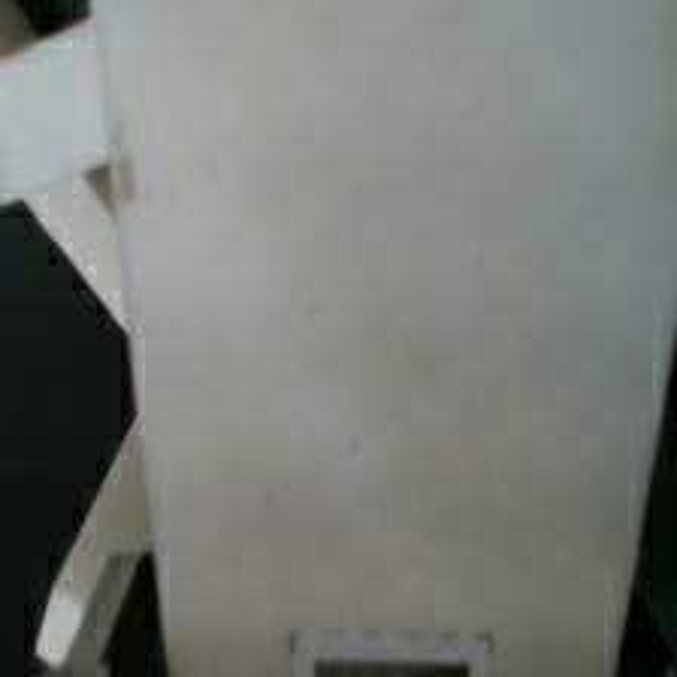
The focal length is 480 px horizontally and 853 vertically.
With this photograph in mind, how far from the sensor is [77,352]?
23.0 centimetres

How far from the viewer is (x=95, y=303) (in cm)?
22.4

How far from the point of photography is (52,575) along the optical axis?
262 mm

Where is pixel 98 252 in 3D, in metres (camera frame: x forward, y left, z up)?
(0.186, 0.095, 0.018)

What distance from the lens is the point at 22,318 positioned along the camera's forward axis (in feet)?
0.740

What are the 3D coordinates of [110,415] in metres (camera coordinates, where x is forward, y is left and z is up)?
(0.239, 0.116, -0.023)

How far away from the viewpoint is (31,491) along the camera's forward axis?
248 millimetres

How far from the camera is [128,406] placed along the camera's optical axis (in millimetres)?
238

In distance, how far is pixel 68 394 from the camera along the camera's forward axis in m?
0.236

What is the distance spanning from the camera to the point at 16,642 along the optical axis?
0.270 metres

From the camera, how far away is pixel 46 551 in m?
0.258

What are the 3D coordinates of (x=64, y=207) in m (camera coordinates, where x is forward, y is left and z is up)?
(0.182, 0.106, 0.027)
